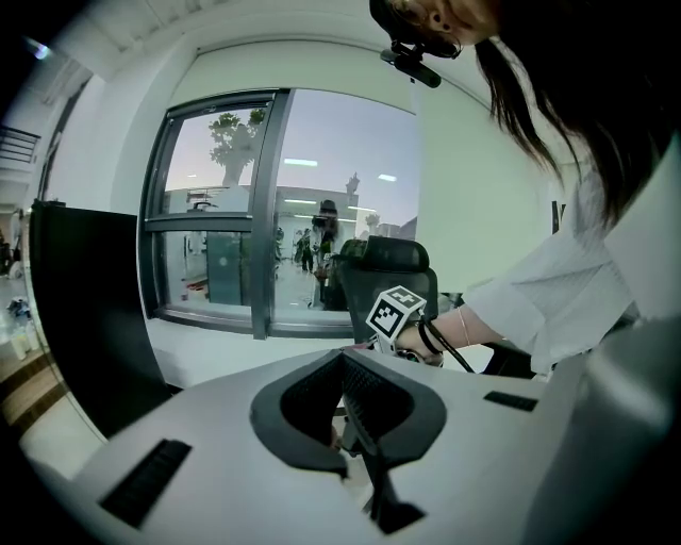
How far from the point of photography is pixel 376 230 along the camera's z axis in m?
0.93

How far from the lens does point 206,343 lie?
0.73 metres

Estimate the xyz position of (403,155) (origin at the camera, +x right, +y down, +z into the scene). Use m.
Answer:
(0.391, -0.721, 0.840)

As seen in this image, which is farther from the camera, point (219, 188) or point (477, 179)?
point (477, 179)

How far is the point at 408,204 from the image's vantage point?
0.90 m

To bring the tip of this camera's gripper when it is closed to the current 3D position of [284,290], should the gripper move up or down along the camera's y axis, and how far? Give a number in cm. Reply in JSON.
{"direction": "down", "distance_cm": 6.3}

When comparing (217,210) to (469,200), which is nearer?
(217,210)

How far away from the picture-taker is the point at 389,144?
81.9 centimetres

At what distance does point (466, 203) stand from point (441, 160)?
1.153 ft

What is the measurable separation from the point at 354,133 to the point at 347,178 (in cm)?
30.1

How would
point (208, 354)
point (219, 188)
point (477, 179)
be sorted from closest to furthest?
point (208, 354) → point (219, 188) → point (477, 179)

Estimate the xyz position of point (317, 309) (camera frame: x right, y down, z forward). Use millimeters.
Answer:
(-151, 244, 1016)

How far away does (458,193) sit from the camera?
0.90 metres

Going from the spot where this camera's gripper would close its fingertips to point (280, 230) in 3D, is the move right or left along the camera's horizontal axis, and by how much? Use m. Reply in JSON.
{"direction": "left", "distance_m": 0.362}

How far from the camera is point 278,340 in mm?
900

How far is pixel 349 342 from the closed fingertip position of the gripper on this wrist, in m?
0.94

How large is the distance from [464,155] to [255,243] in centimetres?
154.3

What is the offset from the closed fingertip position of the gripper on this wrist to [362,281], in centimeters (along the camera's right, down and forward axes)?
(9.0, -0.7, 62.3)

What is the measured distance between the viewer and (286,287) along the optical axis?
966 millimetres

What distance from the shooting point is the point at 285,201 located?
33.78 inches

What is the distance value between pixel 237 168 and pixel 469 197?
1549 mm

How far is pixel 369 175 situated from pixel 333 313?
889mm

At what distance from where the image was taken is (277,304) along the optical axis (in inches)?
38.70

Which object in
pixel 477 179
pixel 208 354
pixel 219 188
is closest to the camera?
pixel 208 354

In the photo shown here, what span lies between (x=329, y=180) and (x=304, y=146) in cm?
26.2

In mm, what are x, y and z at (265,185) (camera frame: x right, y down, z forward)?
(-408, -464, 764)
